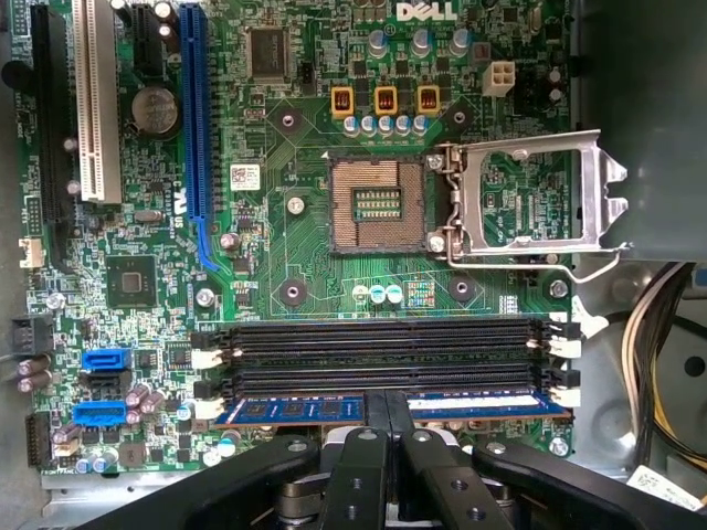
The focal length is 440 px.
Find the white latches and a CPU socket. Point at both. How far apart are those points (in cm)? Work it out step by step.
White latches: pixel (566, 399), depth ≈ 18.0 cm
CPU socket: pixel (378, 201), depth ≈ 19.2 cm
Gap in the image plane ≈ 11.4 cm
Depth gap = 19.2 - 18.0 = 1.2 cm
Straight-line distance = √(gap in the image plane² + depth gap²) = √(11.4² + 1.2²) = 11.5 cm
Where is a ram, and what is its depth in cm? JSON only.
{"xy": [333, 410], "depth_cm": 17.7}
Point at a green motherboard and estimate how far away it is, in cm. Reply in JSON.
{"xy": [299, 266], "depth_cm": 19.4}
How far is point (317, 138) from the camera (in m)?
0.19
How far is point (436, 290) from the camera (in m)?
0.20
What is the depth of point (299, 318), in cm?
19.5
